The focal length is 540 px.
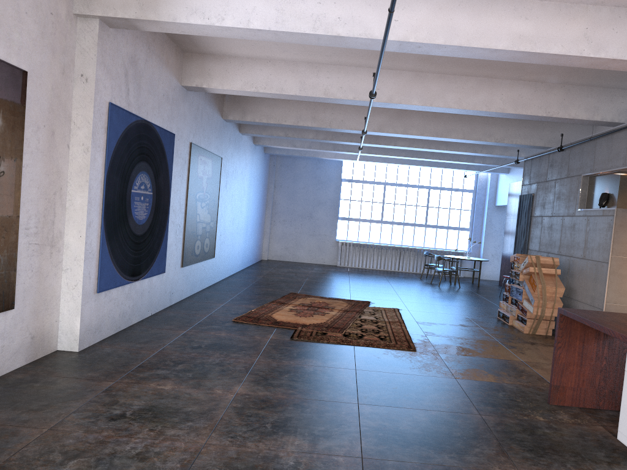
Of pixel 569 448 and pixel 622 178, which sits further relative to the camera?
pixel 622 178

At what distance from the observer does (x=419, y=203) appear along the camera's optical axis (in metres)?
18.7

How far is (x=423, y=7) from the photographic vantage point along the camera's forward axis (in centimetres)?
540

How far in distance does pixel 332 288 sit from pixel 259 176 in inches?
216

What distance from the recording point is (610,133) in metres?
8.06

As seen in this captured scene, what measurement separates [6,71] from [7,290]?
186cm

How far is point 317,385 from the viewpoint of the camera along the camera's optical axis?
17.4 ft

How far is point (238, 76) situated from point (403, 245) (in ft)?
37.4

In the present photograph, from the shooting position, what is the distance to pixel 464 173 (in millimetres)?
18576

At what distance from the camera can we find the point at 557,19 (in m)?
5.39

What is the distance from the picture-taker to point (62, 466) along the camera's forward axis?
10.9 ft

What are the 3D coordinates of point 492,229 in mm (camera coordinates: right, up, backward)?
(5225, 571, -18161)

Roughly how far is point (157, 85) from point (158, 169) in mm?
1144

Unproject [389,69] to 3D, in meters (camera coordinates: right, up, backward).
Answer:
(0.80, 2.71, -8.27)

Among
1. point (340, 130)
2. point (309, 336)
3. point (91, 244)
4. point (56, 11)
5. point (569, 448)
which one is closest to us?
point (569, 448)

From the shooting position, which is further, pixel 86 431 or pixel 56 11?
pixel 56 11

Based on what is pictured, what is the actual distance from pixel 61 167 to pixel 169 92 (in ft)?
9.06

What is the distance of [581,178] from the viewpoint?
9140 millimetres

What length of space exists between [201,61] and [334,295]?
5.39 m

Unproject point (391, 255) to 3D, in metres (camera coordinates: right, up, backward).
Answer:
(1.87, -0.29, -18.42)

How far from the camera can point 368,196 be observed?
18667 millimetres

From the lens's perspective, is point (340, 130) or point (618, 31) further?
point (340, 130)

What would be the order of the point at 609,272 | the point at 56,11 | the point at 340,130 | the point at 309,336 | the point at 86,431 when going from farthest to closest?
the point at 340,130
the point at 609,272
the point at 309,336
the point at 56,11
the point at 86,431
